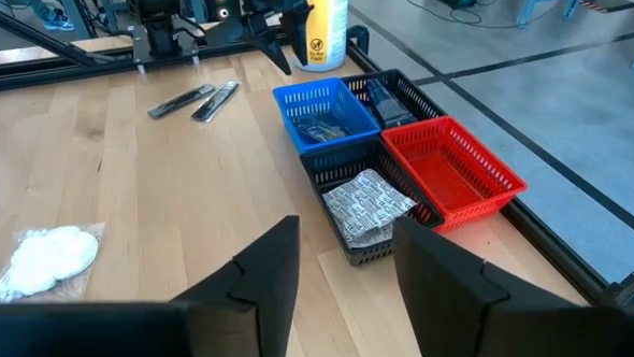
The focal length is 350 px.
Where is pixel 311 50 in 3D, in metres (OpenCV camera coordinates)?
(-0.011, -0.244, 0.657)

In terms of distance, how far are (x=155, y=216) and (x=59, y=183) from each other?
0.161m

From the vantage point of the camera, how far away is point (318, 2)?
1.954 feet

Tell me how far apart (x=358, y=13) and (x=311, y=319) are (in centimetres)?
325.8

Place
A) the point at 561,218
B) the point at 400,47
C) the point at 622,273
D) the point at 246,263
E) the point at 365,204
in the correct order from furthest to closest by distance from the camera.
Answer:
the point at 400,47 → the point at 561,218 → the point at 622,273 → the point at 365,204 → the point at 246,263

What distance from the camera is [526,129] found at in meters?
1.895

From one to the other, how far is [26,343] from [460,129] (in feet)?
1.639

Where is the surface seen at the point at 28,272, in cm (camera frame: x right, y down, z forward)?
(-29.7, 9.7, 35.6)

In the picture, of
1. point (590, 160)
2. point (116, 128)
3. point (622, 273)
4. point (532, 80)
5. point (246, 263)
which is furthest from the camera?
point (532, 80)

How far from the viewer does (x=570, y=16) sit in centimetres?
304.2

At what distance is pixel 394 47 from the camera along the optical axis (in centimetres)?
262.3

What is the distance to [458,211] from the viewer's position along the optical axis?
0.366m

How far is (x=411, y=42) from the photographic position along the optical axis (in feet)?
8.845

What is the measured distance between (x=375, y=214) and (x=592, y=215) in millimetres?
1551

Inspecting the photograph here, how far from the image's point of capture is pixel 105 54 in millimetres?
702

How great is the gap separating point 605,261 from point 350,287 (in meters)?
1.444

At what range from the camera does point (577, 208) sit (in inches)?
59.31

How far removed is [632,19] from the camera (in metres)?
2.978

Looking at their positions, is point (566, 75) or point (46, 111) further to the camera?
point (566, 75)

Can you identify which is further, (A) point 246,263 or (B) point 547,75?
(B) point 547,75

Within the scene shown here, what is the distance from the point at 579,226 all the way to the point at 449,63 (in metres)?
1.422

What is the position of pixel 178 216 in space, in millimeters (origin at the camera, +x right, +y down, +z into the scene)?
(-172, 47, 433)
